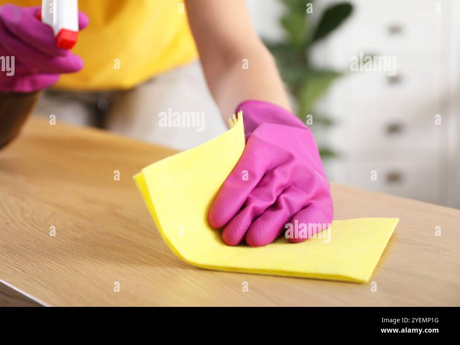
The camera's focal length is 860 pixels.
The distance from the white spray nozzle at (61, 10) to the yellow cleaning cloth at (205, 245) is 28 cm.
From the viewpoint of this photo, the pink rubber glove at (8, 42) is 95 cm away.
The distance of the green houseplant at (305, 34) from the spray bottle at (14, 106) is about 172 cm.
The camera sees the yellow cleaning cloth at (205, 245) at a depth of 79 cm.
